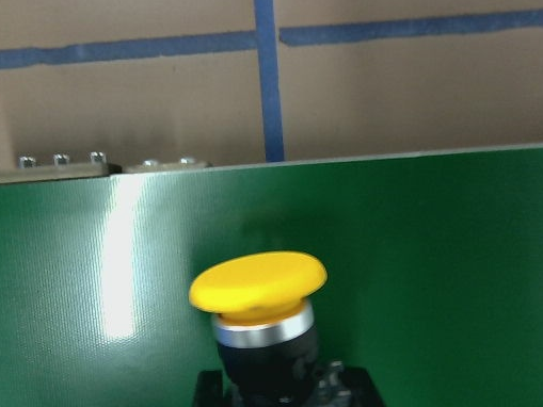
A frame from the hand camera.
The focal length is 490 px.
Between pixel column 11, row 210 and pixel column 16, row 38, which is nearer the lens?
Going with pixel column 11, row 210.
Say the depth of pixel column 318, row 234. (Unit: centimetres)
I'd estimate 20.0 centimetres.
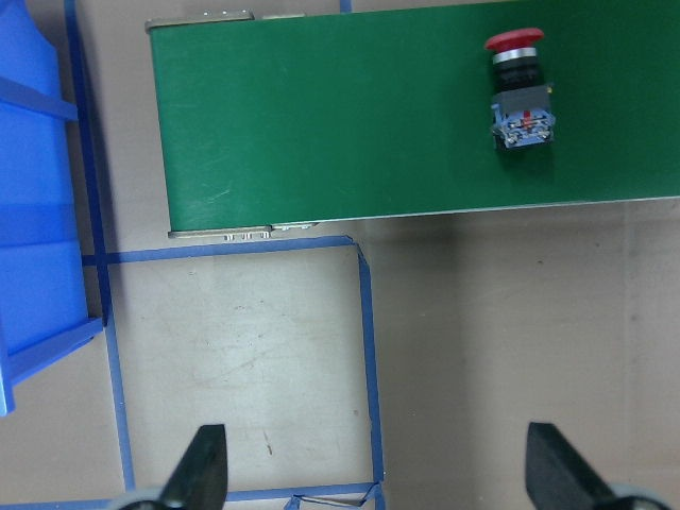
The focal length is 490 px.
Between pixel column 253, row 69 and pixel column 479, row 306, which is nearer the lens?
Going with pixel column 253, row 69.
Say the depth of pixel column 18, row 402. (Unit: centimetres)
I'd estimate 46.6 centimetres.
